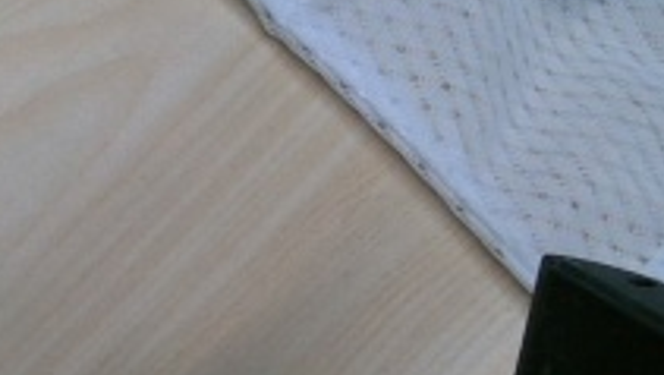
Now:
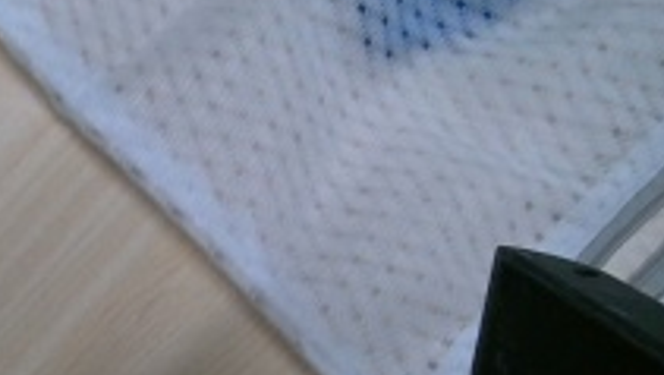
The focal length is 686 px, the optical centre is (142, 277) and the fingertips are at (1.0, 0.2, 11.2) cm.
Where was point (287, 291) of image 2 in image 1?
[490, 201]
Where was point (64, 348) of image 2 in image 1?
[274, 242]
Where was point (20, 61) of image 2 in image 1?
out of view
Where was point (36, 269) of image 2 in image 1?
[246, 170]
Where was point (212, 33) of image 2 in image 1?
out of view
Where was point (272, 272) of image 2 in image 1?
[474, 182]
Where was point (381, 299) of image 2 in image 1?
[580, 213]
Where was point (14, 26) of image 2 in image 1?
out of view
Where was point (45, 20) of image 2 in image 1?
out of view
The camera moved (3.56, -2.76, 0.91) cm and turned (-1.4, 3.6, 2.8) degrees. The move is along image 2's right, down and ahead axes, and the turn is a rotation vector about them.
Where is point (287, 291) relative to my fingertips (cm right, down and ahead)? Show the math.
In image 1: (490, 201)
Lens distortion: small
Corrected for the turn = (490, 201) rotated by (1.4, -3.6, -2.8) degrees = (434, 171)
Shift in x = 434 - 287 = 147 px
Pixels from centre = 434 - 142 = 292 px
Depth = (focal length * move right - pixels from centre * move ahead) / shift = (686 * 3.56 - 292 * 0.91) / 147 = (2442.16 - 265.72) / 147 = 2176.44 / 147 = 14.8 cm
Right of the camera = (x - centre x) * depth / focal length = (287 - 142) * 14.8 / 686 = 3.1 cm
Down from the camera = (y - centre y) * depth / focal length = (291 - 277) * 14.8 / 686 = 0.3 cm
From the fingertips = (right, down, depth) - fingertips = (3.1, 0.3, 14.8) - (1.0, 0.2, 11.2) = (2.1, 0.1, 3.6) cm
Is that point where the fingertips would close? no
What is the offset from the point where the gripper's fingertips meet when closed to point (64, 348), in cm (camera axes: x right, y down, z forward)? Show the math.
In image 1: (274, 242)
Lens distortion: small
Corrected for the turn = (274, 242) rotated by (1.4, -3.6, -2.8) degrees = (228, 220)
Shift in x = 228 - 64 = 164 px
Pixels from centre = 228 - 142 = 86 px
Depth = (focal length * move right - pixels from centre * move ahead) / shift = (686 * 3.56 - 86 * 0.91) / 164 = (2442.16 - 78.26) / 164 = 2363.9 / 164 = 14.4 cm
Right of the camera = (x - centre x) * depth / focal length = (64 - 142) * 14.4 / 686 = -1.6 cm
Down from the camera = (y - centre y) * depth / focal length = (348 - 277) * 14.4 / 686 = 1.5 cm
From the fingertips = (right, down, depth) - fingertips = (-1.6, 1.5, 14.4) - (1.0, 0.2, 11.2) = (-2.6, 1.3, 3.2) cm
Is that point where the fingertips would close? no
